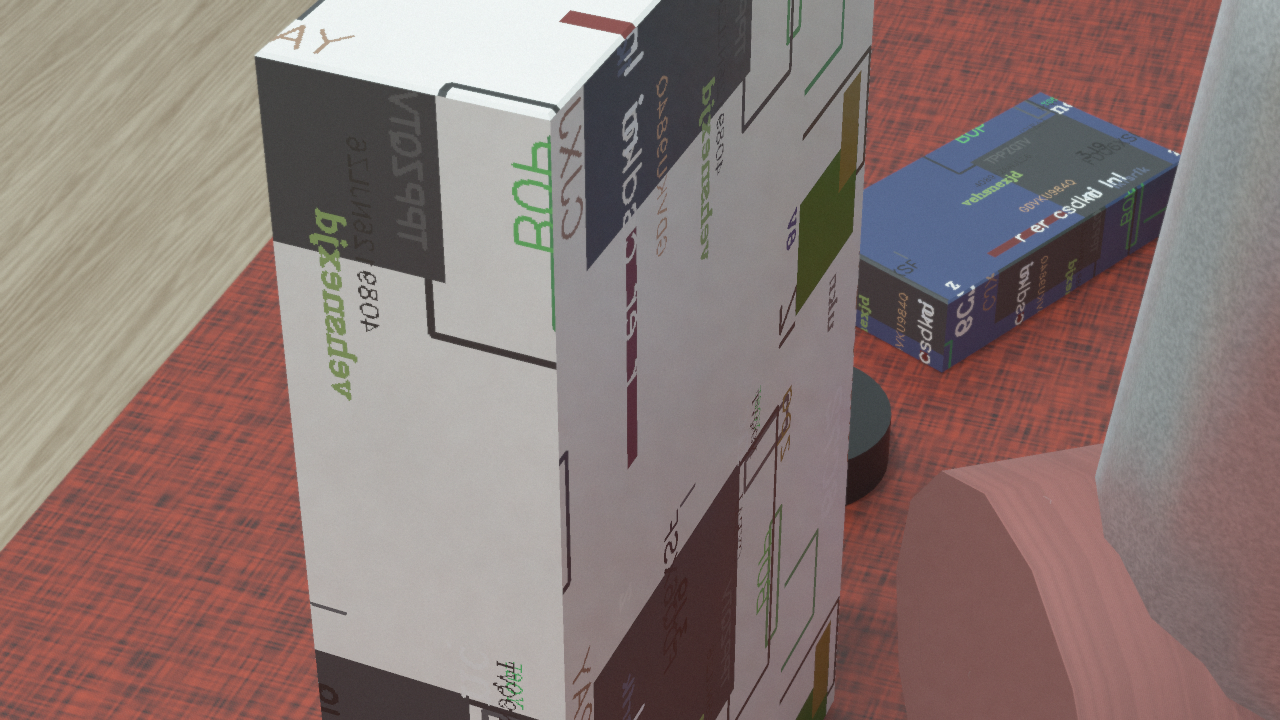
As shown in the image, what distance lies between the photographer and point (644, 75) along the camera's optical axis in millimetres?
481

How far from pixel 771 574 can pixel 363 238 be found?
21.0 cm

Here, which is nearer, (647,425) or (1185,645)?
(1185,645)

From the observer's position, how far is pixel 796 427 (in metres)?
0.640

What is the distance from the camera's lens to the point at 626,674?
1.826 feet

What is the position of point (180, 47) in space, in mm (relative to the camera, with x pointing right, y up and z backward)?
(-518, 352, -2855)

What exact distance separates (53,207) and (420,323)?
2175 mm

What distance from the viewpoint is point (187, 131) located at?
2703 mm

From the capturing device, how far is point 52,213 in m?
2.569

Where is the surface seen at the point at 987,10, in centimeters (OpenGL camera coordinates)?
(15.2, 15.2, -110.5)

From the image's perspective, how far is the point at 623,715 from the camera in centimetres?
56.2

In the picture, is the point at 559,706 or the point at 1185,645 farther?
the point at 559,706

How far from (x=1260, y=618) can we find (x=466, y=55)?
0.171 metres

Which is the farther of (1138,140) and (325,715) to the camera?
(1138,140)

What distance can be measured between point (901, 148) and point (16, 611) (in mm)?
407

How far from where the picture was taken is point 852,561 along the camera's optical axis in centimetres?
80.2

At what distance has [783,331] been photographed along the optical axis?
609mm
